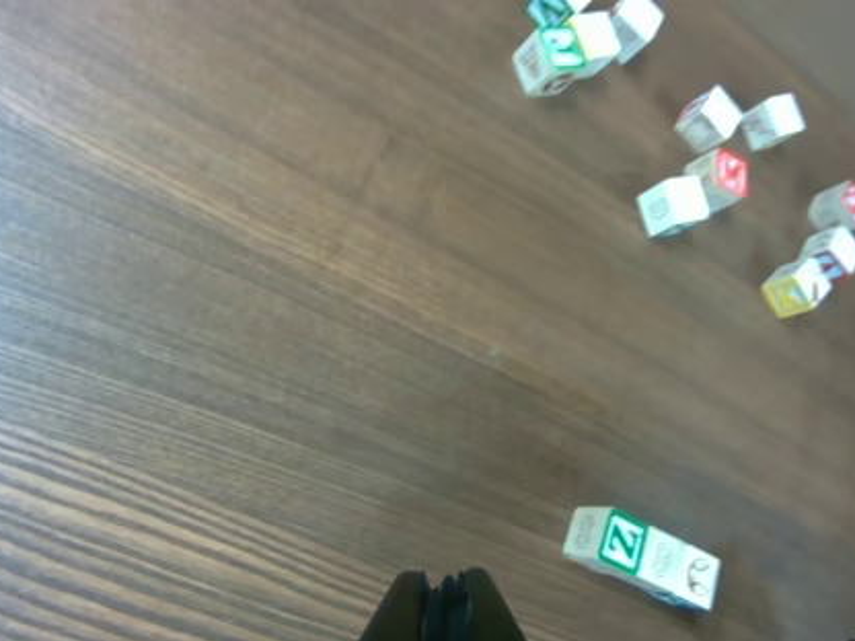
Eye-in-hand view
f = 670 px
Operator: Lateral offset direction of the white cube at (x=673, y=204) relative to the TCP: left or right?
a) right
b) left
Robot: a) right
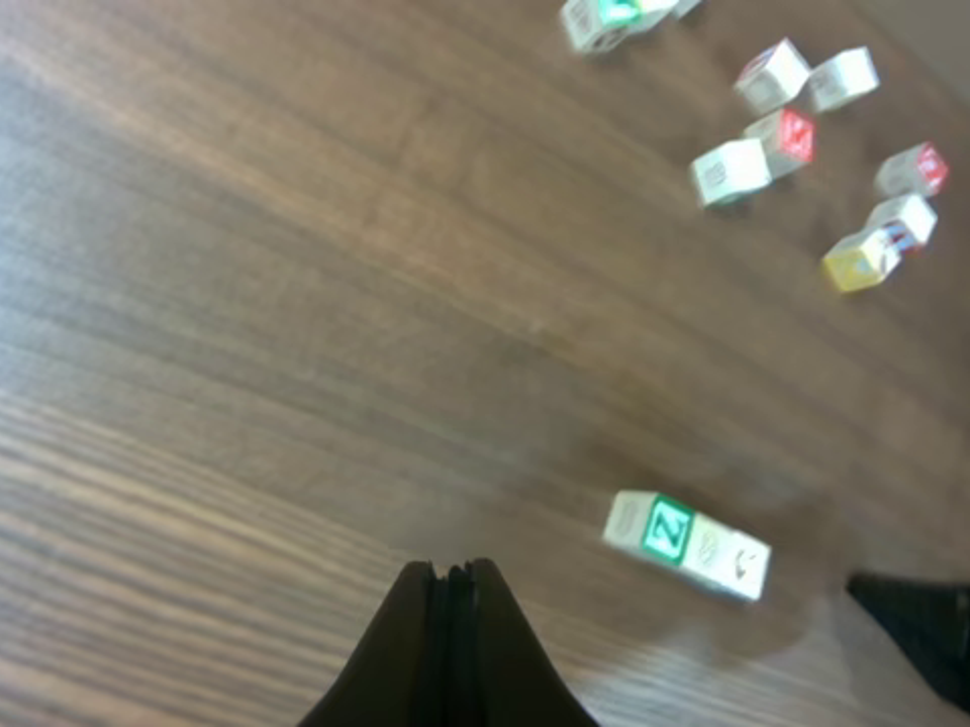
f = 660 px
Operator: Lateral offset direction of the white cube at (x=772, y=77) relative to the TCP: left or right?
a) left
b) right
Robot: b) right
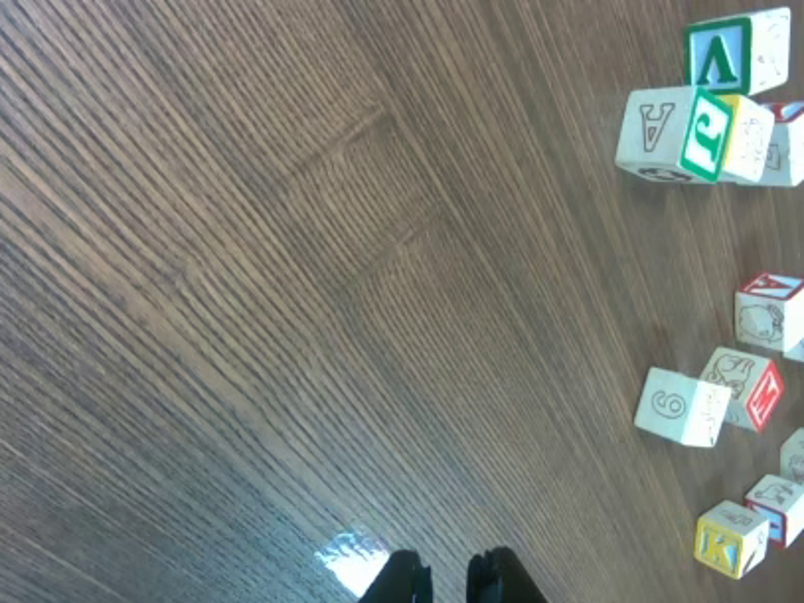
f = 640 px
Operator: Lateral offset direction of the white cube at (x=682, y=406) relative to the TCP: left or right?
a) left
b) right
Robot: b) right
